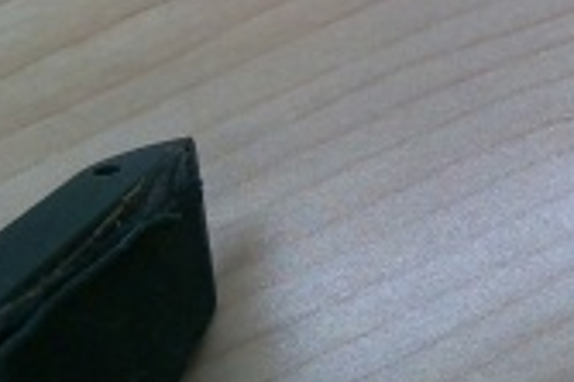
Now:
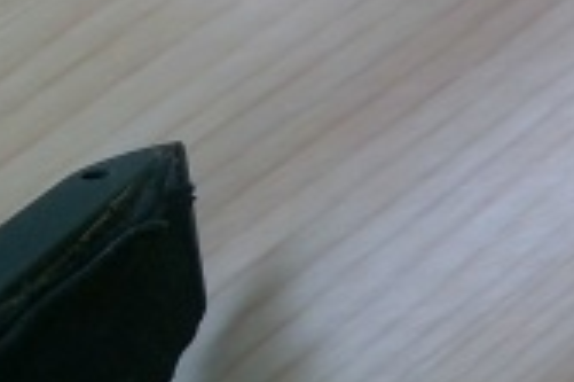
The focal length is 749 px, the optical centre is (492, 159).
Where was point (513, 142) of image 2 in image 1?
out of view
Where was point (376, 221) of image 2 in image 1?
out of view
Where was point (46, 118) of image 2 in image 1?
out of view
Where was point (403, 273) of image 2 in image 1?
out of view
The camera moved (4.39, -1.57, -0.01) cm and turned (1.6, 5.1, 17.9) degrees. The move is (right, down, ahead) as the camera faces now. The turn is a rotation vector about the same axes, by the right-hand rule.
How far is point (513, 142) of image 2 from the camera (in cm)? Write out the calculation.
Match in image 1: out of view, so can't triangulate
Depth ≈ 11.2 cm
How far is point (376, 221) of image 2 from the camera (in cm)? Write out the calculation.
Match in image 1: out of view, so can't triangulate
Depth ≈ 10.8 cm
